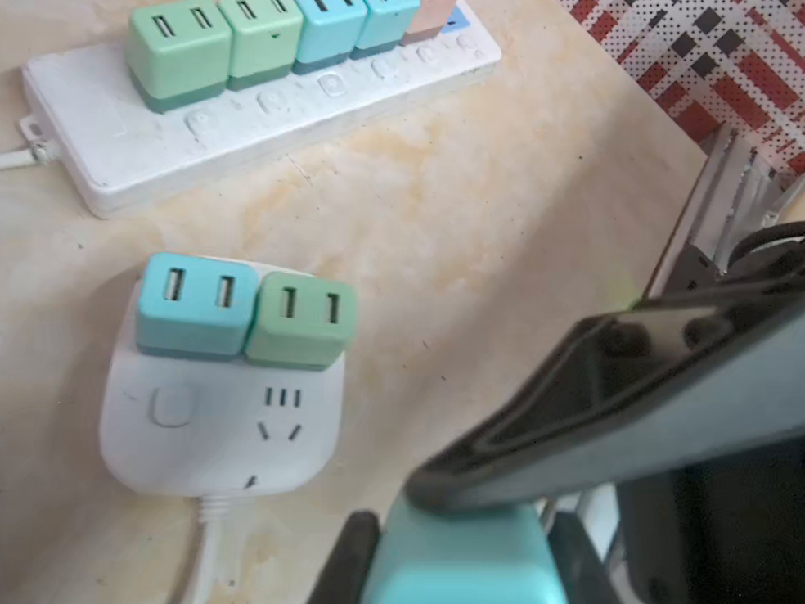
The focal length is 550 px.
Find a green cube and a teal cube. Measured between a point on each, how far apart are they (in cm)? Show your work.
Green cube: at (303, 317), depth: about 22.6 cm
Teal cube: at (192, 305), depth: about 20.8 cm
Offset across the image: about 3.7 cm
Depth offset = 22.6 - 20.8 = 1.8 cm
Total distance = sqrt(offset across the image^2 + depth offset^2) = sqrt(3.7^2 + 1.8^2) = 4.1 cm
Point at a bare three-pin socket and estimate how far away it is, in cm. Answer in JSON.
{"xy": [281, 412], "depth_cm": 25.0}
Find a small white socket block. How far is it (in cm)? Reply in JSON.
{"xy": [219, 420], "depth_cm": 23.6}
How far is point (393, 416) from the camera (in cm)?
30.4
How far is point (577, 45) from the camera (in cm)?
55.4
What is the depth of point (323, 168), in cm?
35.3
